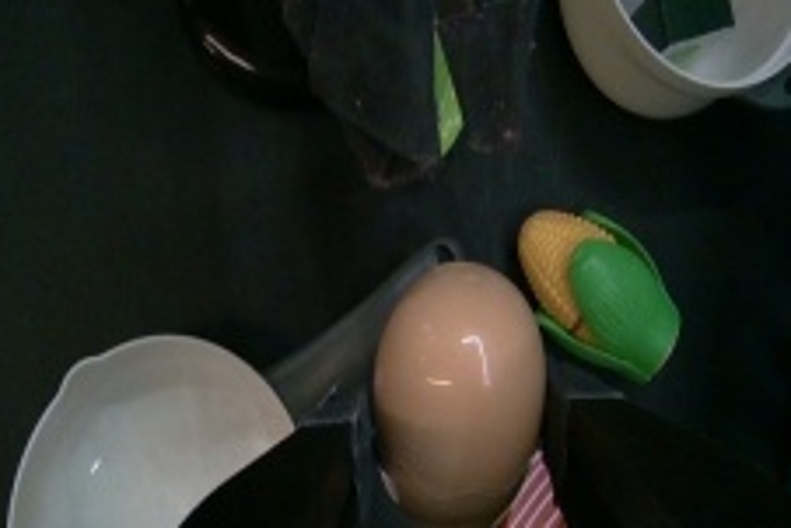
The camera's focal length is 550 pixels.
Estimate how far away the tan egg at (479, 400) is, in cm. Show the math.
Real span ≈ 3.7 cm
Edges: (376, 400), (544, 400)
Span in the image = 544 − 376 = 168 px
Distance = focal length × real span ÷ span in the image = 550 × 3.7 ÷ 168 = 12.1 cm
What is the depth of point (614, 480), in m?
0.095
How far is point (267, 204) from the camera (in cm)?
26.7
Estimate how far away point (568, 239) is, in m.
0.259
